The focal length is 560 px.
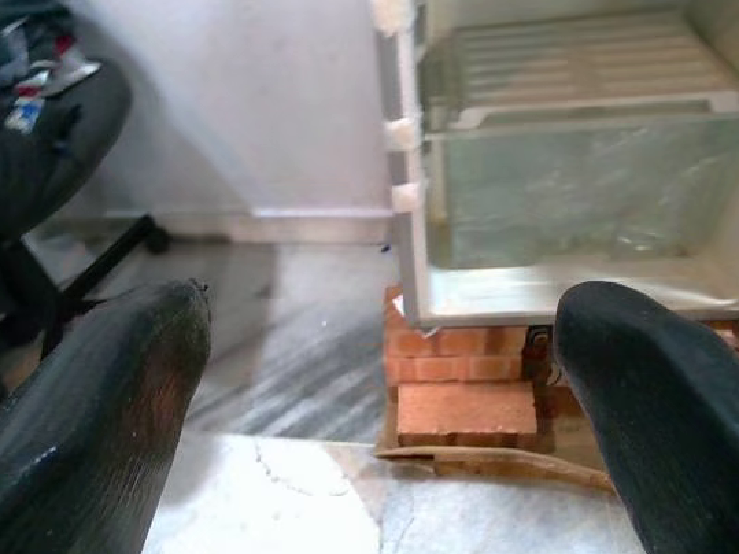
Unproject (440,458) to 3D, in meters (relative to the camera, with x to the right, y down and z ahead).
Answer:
(0.103, 0.264, 0.820)

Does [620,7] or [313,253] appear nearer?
[620,7]

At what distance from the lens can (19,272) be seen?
761mm

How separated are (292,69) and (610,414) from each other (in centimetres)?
98.0

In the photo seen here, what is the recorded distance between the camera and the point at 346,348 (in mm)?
1017

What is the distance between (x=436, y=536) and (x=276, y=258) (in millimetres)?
664

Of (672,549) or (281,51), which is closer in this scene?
(672,549)

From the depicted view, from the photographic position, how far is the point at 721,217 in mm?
726

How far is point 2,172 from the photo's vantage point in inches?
26.63

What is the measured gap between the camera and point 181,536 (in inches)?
32.06

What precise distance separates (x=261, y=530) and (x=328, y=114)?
703mm

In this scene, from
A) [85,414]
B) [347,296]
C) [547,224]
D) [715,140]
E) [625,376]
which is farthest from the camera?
[347,296]

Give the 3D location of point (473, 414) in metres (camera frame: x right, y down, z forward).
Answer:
(0.152, 0.202, 0.828)

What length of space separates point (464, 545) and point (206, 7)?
0.91 meters

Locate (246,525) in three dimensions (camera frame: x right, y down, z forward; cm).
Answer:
(-18.0, 36.3, 81.3)

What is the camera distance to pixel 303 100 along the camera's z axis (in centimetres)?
101.0

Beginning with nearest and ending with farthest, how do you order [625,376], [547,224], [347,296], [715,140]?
[625,376], [715,140], [547,224], [347,296]

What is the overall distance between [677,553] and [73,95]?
950mm

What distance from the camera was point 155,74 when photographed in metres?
1.01

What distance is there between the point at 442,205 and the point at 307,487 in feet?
1.52

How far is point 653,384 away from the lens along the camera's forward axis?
74 millimetres

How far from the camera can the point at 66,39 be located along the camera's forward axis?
873 millimetres
